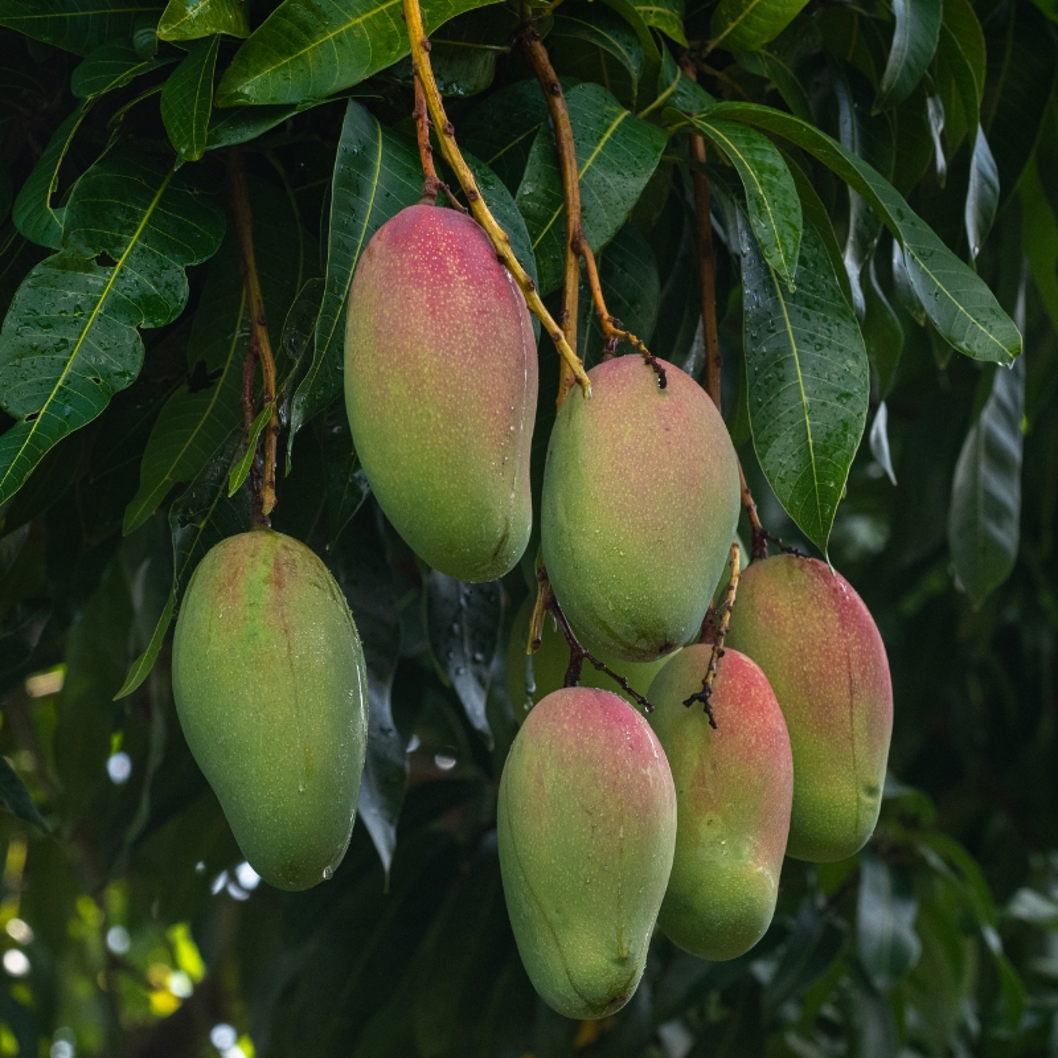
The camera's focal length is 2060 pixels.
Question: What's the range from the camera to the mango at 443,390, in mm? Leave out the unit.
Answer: 661

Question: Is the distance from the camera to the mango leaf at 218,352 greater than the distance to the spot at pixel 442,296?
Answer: Yes

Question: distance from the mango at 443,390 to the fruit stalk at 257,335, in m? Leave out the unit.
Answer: 0.135

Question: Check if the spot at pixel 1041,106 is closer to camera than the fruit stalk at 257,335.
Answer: No

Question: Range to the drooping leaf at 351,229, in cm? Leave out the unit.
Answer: 73.2

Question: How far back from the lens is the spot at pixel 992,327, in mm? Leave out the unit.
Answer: 794

